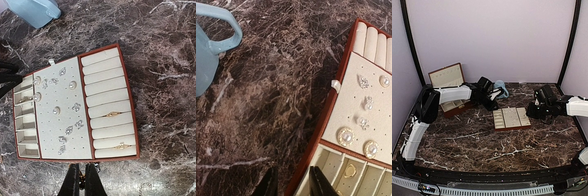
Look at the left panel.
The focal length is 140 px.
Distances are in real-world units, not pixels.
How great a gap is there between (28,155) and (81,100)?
0.472 ft

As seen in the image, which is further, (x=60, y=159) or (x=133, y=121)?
(x=60, y=159)

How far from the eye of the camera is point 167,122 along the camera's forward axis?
0.574ft

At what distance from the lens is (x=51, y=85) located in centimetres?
20.9

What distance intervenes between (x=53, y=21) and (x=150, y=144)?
295mm

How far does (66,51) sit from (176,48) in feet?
0.605

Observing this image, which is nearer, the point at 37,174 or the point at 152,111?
the point at 152,111

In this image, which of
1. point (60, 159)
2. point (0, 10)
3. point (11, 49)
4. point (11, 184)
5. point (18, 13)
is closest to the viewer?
point (60, 159)

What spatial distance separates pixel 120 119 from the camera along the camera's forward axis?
175mm

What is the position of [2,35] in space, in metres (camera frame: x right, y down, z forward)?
(-0.281, -0.191, 0.322)

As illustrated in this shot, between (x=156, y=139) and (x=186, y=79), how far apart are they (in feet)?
0.304

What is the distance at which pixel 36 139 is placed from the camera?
0.207 m

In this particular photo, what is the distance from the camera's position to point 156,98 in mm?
184

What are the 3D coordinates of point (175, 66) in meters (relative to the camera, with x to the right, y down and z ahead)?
(0.113, -0.045, 0.180)

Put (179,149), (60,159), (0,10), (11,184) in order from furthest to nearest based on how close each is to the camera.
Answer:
(0,10) → (11,184) → (60,159) → (179,149)

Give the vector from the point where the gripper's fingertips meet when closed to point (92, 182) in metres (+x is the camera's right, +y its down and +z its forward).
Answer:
(0.009, -0.006, -0.025)

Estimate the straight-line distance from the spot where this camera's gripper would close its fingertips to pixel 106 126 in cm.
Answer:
9.1

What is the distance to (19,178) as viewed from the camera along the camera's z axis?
0.237 meters

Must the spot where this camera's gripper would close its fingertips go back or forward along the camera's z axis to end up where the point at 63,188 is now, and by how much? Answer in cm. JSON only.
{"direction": "back", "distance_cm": 3.1}

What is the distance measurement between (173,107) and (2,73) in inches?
11.57

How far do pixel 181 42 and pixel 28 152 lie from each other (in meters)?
0.317

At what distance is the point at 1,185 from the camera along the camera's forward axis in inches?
9.98

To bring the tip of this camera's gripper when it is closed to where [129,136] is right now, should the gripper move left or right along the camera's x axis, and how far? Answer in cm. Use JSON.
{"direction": "right", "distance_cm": 5.0}

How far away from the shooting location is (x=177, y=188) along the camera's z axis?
6.04 inches

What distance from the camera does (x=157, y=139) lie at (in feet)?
0.575

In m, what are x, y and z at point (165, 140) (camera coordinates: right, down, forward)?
(0.094, 0.057, 0.172)
